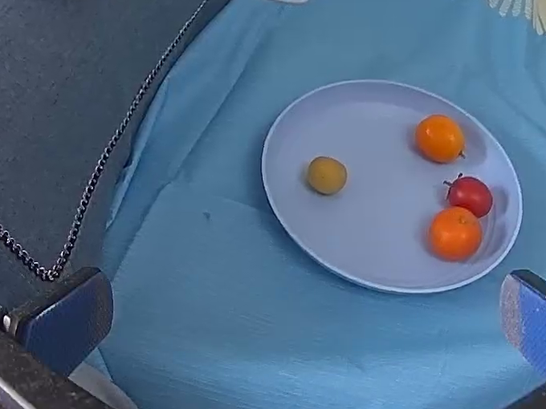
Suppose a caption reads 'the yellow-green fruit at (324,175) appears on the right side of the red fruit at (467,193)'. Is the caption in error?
yes
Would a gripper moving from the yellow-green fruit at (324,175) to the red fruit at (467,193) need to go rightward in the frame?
yes
